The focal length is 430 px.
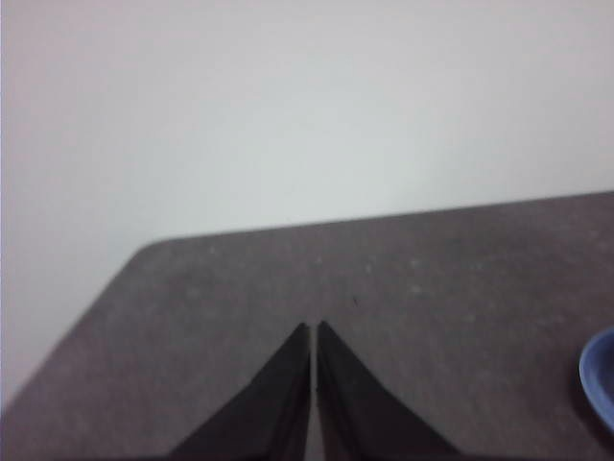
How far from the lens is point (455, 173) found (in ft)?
2.443

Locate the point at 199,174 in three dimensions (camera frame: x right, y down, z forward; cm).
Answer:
(-19.0, -9.4, 71.9)

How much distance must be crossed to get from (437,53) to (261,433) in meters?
0.700

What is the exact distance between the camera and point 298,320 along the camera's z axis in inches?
19.49

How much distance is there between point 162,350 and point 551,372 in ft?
1.241

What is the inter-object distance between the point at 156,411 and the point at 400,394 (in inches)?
8.39

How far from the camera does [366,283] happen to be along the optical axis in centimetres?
55.6

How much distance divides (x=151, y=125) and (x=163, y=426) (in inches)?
18.74

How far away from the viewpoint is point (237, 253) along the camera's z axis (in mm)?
688

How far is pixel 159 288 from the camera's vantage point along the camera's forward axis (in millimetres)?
598

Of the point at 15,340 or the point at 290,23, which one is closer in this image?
the point at 290,23

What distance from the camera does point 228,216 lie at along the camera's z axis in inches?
29.48

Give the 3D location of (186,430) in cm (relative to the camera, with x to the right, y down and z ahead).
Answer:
(-10.5, 16.5, 36.1)

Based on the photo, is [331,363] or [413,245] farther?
[413,245]

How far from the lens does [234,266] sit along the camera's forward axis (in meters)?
0.643

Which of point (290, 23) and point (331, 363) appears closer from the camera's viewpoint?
point (331, 363)

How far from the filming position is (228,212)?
0.746 metres
